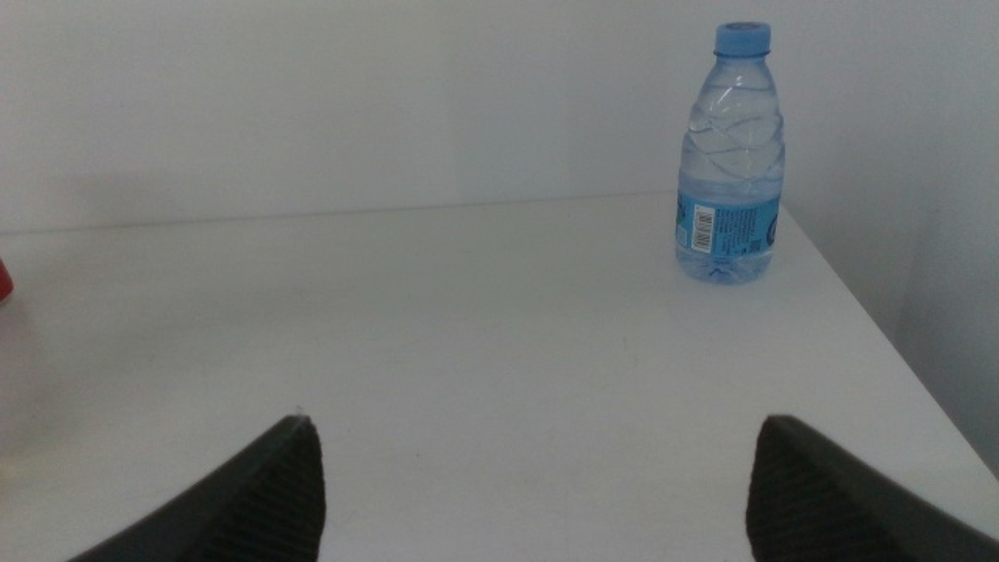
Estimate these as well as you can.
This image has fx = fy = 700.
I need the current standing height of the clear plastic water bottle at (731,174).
approx. 16.4 cm
